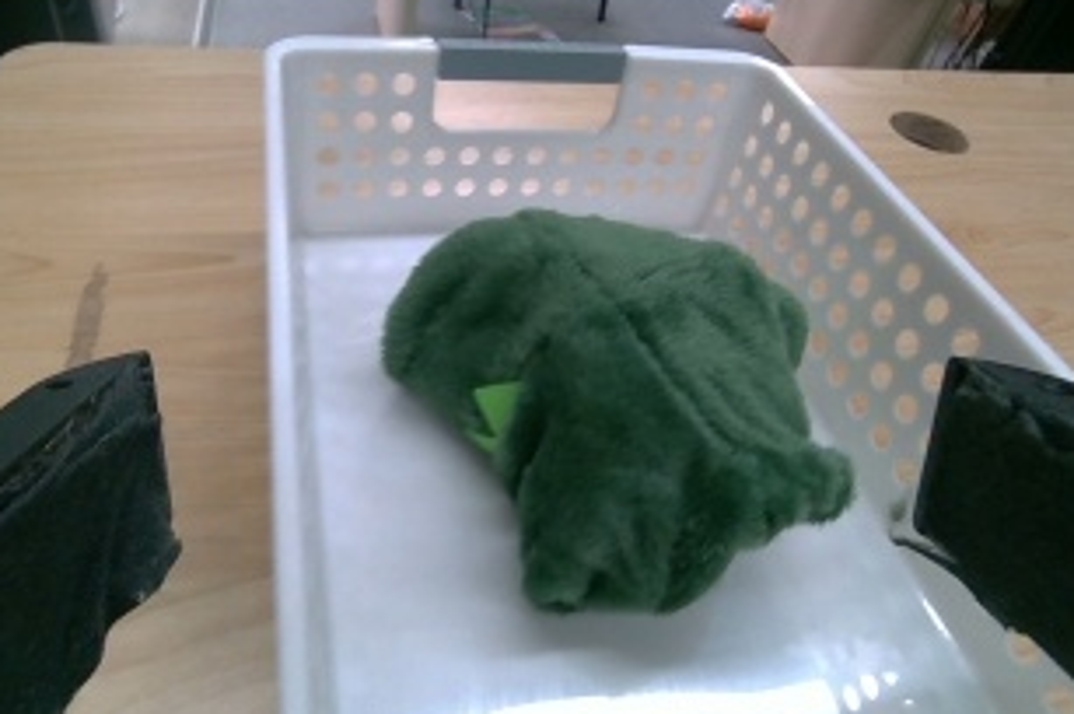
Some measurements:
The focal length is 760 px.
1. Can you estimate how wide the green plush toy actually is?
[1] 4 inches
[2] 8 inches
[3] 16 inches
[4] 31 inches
1
